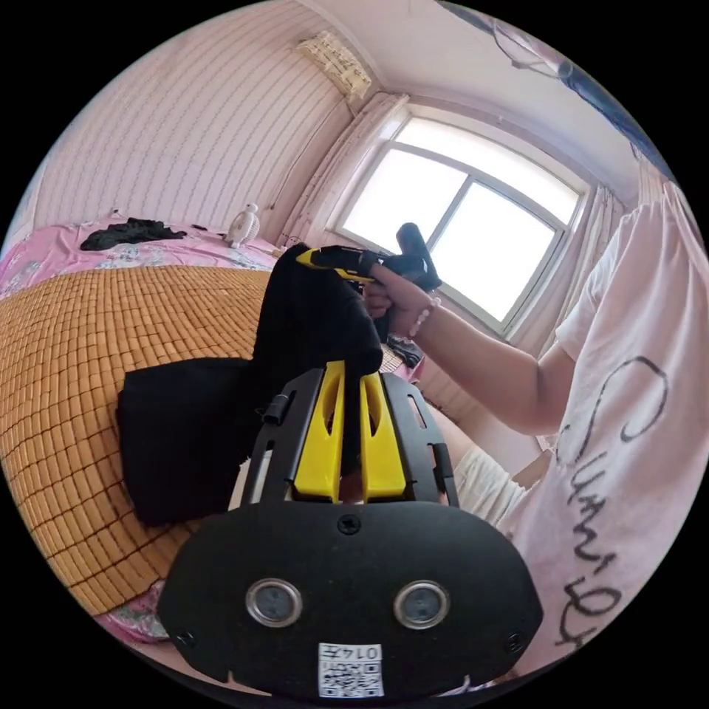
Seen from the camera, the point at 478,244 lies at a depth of 1.64 meters.
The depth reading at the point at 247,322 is 0.59 meters.
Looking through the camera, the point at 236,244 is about 1.14 meters away.
